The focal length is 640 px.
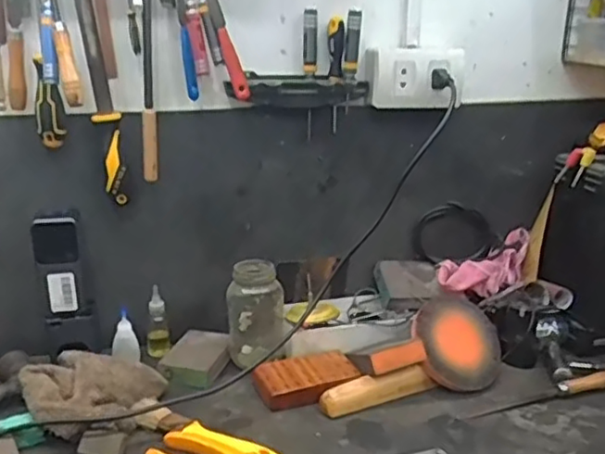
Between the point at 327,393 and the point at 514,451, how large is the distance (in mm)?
213

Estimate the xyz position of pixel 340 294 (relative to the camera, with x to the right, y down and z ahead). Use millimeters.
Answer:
(55, 97, 927)

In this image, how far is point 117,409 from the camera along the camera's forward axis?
0.71 metres

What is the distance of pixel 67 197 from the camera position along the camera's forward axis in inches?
31.74

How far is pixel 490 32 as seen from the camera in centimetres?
89.1

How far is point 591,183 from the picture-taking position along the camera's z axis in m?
0.83

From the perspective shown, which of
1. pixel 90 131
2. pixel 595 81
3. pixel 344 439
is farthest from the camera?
pixel 595 81

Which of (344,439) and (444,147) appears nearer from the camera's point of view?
(344,439)

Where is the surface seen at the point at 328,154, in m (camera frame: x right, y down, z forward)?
(0.035, -0.099, 0.869)

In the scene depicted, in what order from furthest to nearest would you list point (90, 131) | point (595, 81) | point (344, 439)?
point (595, 81), point (90, 131), point (344, 439)

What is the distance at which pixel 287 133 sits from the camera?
0.85 meters

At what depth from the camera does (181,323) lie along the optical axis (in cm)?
87.9

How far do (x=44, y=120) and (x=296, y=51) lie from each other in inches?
12.68

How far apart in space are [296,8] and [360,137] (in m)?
0.19

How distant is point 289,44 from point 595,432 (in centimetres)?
59.1

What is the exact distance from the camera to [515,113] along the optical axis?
3.005 ft

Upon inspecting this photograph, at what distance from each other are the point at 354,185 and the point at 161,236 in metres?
0.27

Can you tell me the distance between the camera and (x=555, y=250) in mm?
942

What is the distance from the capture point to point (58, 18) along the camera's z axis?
72.9 cm

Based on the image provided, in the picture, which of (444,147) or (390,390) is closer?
(390,390)

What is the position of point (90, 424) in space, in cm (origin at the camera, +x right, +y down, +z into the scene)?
(-22.5, 21.0, 67.7)

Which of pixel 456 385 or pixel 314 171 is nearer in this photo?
pixel 456 385

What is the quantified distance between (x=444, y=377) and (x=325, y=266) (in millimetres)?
216
